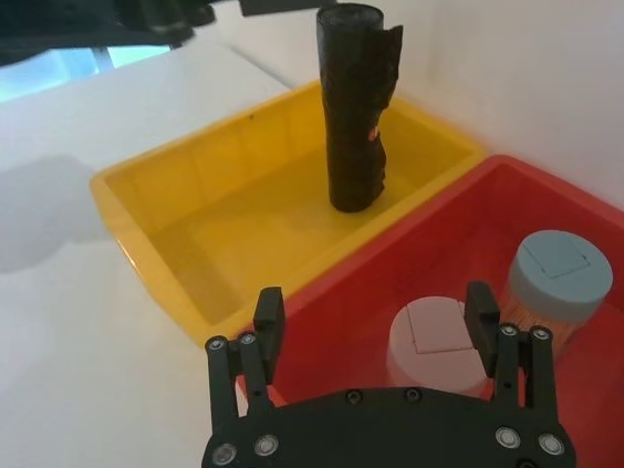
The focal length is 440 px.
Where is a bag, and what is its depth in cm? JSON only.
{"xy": [354, 103], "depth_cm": 29.7}
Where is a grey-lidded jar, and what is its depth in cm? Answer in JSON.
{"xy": [561, 270], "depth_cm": 23.0}
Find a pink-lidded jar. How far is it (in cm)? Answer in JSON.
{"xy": [434, 336], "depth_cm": 20.4}
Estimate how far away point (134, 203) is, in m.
0.331
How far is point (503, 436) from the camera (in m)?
0.100
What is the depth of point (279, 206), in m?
0.381
